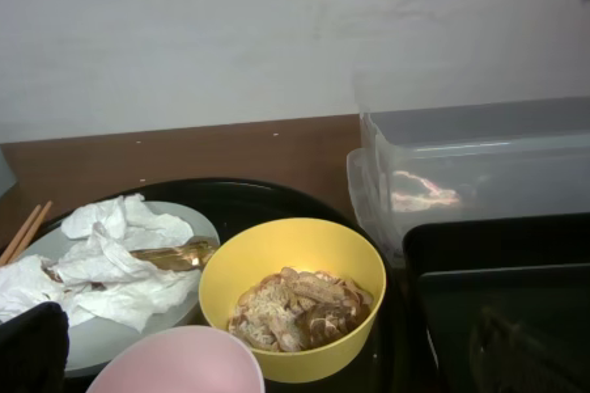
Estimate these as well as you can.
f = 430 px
Input: Would the gripper's fingertips stop short of the pale plate at [104, 337] on a forward move of 200 millimetres?
Output: Nope.
Input: Imagine someone sliding the yellow bowl at [306, 244] over to the pale plate at [104, 337]. Right or left, in the image?
Output: Left.
Input: Determine whether a 80 millimetres forward translation of the gripper leaves the fingertips short of the point level with the yellow bowl at [306, 244].
Output: Yep.
Input: To head to the yellow bowl at [306, 244], should the pale plate at [104, 337] move down or up in the image?
Output: Up.
